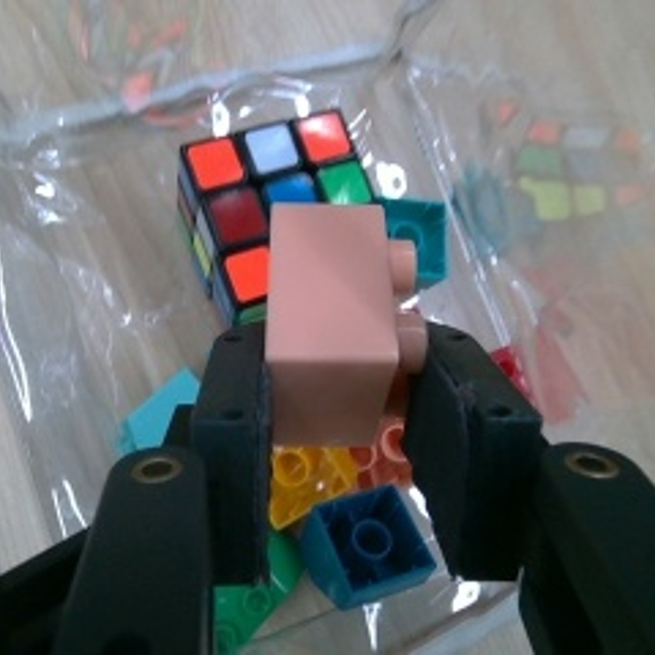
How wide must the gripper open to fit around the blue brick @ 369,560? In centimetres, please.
It measures about 3.8 centimetres.
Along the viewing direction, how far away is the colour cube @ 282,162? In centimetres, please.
18.9 centimetres from the camera.
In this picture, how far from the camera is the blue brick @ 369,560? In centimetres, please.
18.8 centimetres.
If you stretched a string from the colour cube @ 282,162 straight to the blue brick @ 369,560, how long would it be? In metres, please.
Around 0.130 metres.
